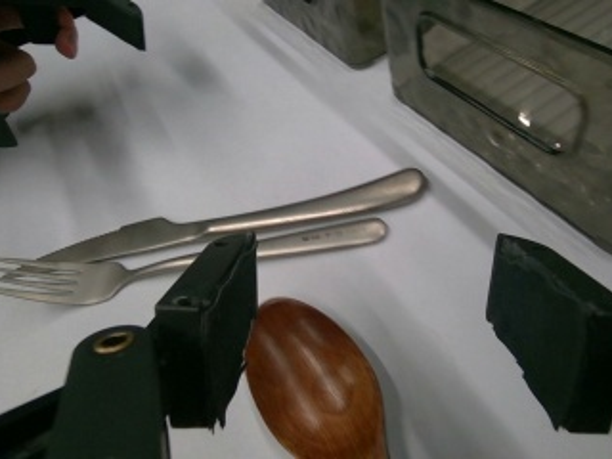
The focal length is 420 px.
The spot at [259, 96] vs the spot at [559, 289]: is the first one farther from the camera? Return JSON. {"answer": true}
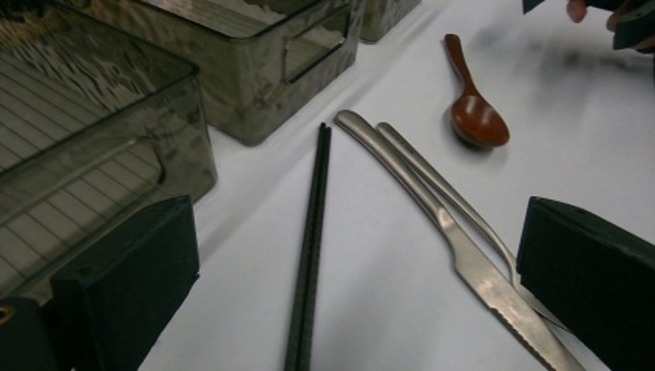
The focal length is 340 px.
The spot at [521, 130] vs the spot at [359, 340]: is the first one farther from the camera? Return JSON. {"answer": true}
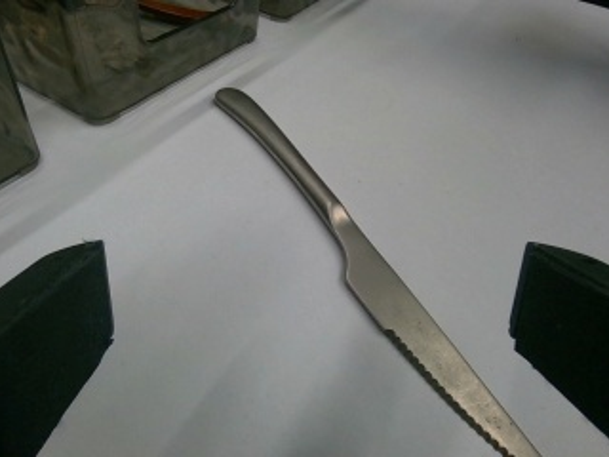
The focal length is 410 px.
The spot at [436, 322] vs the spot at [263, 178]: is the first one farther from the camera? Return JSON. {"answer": false}
